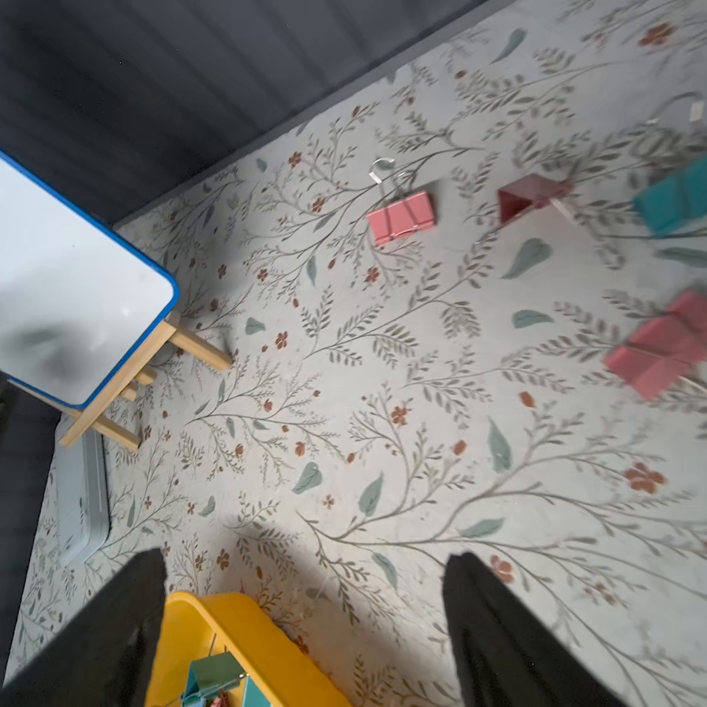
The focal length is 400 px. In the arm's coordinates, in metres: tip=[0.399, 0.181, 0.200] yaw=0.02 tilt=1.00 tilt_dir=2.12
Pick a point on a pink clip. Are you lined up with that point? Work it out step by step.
Pink clip: at (680, 337)
Going straight down, the gripper lands at: (508, 531)
Error right in the image: about 0.096 m
Error up in the image: about 0.084 m
Image right, in the arm's axes = (cos(yaw), sin(yaw)) = (cos(0.02), sin(0.02)) = (1.000, 0.020)
Image up, in the arm's axes = (-sin(yaw), cos(yaw)) = (-0.020, 1.000)
Move = error right * image right + error up * image up = 0.096 * (1.000, 0.020) + 0.084 * (-0.020, 1.000) = (0.094, 0.086) m
New position = tip + move = (0.399, 0.181) + (0.094, 0.086) = (0.493, 0.267) m
Distance to move = sqrt(0.094^2 + 0.086^2) = 0.127 m
Lined up (within 0.02 m)? 0.127 >= 0.02, so no
